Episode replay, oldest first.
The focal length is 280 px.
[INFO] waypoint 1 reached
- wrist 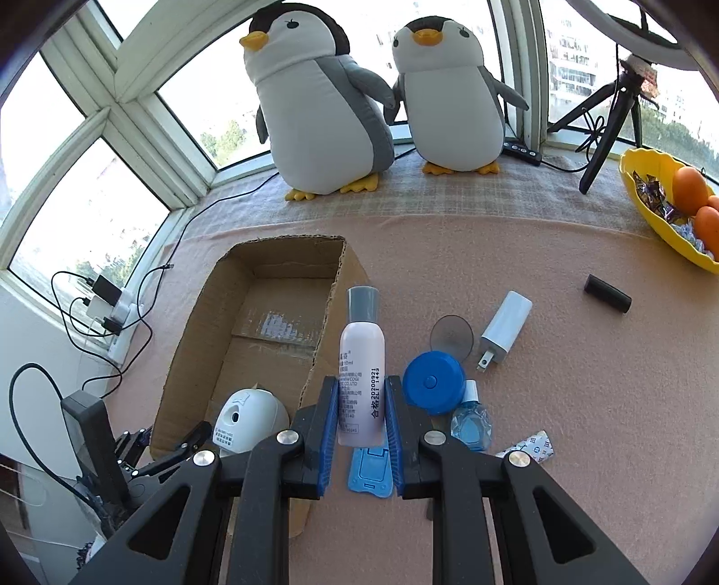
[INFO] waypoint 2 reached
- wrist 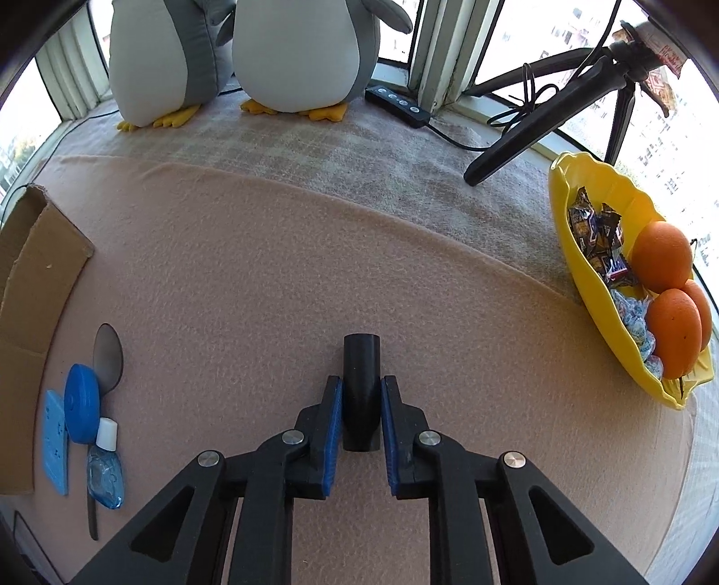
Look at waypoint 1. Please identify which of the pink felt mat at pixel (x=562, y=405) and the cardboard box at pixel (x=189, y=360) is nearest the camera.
The pink felt mat.
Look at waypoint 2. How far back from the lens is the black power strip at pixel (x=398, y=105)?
7.8 inches.
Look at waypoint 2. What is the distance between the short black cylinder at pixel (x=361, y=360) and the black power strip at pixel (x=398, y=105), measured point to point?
8.9 inches.
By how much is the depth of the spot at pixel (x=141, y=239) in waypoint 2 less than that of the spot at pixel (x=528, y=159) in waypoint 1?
5.6 inches.
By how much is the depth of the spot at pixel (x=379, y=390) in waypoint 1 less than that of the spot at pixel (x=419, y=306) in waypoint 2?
1.5 inches.
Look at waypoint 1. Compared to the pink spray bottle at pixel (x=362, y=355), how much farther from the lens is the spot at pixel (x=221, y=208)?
15.2 inches.
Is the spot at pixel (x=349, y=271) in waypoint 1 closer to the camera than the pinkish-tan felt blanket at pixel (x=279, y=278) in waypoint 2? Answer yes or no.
No.
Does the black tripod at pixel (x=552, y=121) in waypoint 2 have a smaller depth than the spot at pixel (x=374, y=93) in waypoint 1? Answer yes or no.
Yes.
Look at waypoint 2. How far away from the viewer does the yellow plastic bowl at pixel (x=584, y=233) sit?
5.3 inches.
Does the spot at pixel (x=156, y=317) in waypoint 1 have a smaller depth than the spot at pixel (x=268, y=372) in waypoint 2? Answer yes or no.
No.
